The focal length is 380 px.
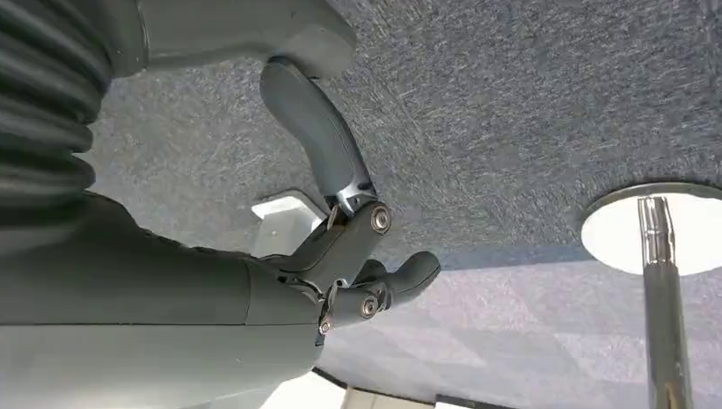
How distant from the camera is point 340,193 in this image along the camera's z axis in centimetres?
25.0

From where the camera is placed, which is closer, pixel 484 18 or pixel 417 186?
pixel 484 18

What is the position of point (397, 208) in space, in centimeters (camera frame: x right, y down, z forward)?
(9.4, 1.1, 96.7)

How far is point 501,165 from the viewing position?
773 millimetres

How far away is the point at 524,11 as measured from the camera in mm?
544

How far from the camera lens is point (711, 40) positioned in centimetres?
51.6

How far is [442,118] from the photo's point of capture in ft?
2.316

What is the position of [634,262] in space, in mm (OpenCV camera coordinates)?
(610, 130, 836)

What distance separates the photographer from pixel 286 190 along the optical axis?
95.9 centimetres

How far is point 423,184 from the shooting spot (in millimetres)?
872

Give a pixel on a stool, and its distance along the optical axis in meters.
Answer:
(663,224), 0.709 meters

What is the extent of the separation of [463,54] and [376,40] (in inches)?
5.48

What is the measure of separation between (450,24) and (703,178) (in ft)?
1.775

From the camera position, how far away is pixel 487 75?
24.58 inches

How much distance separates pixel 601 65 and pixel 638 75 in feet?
0.189

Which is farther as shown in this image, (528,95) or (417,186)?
(417,186)

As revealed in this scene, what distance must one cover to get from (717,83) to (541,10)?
28.2 cm
